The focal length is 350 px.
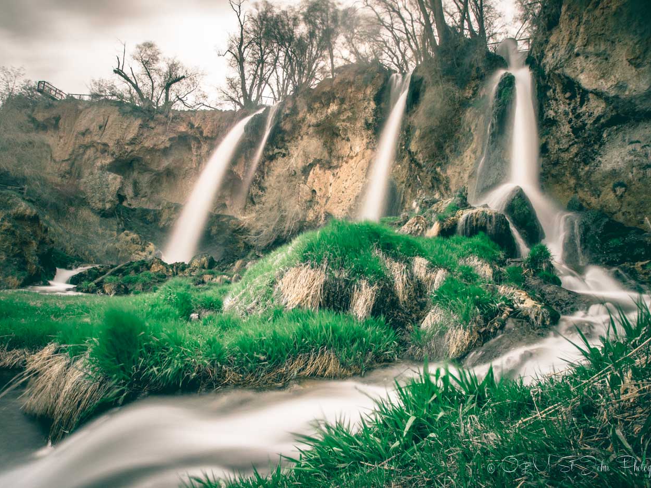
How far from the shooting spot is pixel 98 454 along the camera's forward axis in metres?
2.58

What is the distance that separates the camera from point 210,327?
15.1 ft

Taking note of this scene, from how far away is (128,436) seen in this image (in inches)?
108

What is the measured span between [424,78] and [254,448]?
18.7m

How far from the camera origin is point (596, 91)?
1170 centimetres

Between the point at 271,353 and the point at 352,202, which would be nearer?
the point at 271,353

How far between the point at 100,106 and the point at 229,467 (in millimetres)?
36870

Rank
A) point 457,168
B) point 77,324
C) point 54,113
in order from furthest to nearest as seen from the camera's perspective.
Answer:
point 54,113
point 457,168
point 77,324

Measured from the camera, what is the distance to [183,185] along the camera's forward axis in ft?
101

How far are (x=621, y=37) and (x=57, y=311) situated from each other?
17.0 meters

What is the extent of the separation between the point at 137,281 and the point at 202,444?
12.2m

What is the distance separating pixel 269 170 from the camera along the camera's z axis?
25540 millimetres

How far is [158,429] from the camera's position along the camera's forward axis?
280 cm

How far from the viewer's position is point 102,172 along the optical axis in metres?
27.9

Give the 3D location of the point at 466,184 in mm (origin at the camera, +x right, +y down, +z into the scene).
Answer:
(5807, -2450, 14578)

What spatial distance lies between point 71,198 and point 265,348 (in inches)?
1218

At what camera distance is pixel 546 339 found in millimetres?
4280

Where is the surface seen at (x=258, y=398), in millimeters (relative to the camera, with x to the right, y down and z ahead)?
(-633, 1463, 3261)

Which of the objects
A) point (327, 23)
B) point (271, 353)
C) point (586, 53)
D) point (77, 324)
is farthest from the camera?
point (327, 23)

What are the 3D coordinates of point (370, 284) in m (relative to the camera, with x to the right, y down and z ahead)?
(0.69, 0.62, 5.34)

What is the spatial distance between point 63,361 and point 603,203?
47.9 ft

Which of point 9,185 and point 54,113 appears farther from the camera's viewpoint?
point 54,113

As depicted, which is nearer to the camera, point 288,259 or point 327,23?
point 288,259
